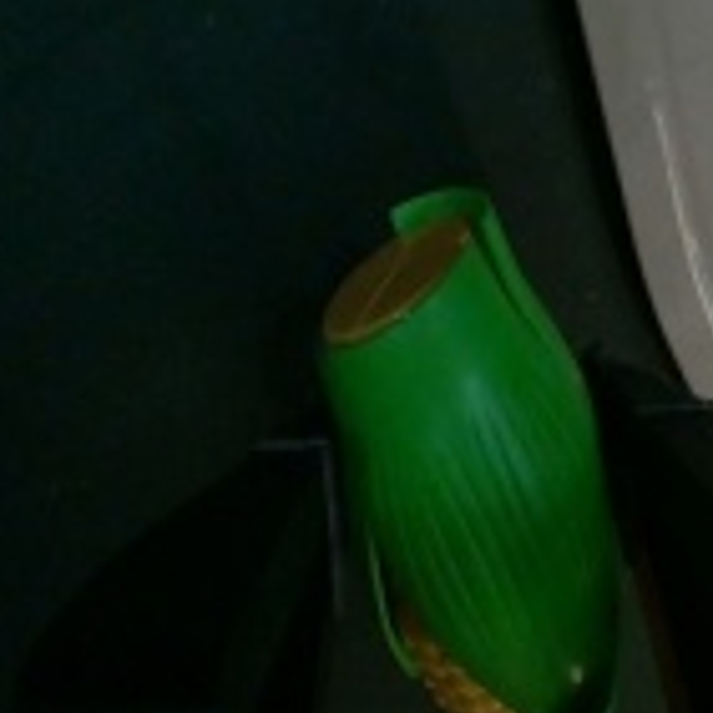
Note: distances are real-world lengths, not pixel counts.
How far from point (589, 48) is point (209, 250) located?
8.6 cm

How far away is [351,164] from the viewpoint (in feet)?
0.55

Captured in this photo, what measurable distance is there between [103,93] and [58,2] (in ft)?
0.05

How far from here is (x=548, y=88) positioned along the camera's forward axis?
0.16m

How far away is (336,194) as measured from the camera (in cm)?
16.9

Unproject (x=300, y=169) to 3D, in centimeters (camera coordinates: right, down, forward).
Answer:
(-1.1, -2.9, 16.7)

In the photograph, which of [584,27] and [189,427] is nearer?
[584,27]

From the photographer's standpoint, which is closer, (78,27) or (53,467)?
(78,27)

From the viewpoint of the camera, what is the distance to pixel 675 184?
6.59 inches

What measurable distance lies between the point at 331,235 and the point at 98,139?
0.05m

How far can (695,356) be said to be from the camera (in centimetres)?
18.0

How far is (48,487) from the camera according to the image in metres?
0.19

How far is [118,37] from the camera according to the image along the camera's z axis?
157 millimetres

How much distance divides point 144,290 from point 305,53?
5.2 centimetres

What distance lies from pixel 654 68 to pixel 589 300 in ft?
0.14

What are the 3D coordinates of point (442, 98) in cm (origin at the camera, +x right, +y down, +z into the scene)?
(1.8, -4.0, 16.2)

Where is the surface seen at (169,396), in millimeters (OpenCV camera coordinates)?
(-41, 7, 184)

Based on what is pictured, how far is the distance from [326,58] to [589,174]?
60 millimetres

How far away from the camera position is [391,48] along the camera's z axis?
15.9 centimetres

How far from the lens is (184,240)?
6.76 inches

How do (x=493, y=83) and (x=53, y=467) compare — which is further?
(x=53, y=467)
